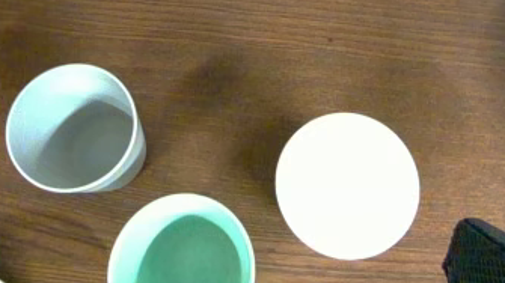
The way the mint green cup seen at (183, 256) must go, vertically in the frame, to land at the white cup seen at (73, 131) is up.
To reach the mint green cup seen at (183, 256), the white cup seen at (73, 131) would have to move horizontally in the image, toward the right.
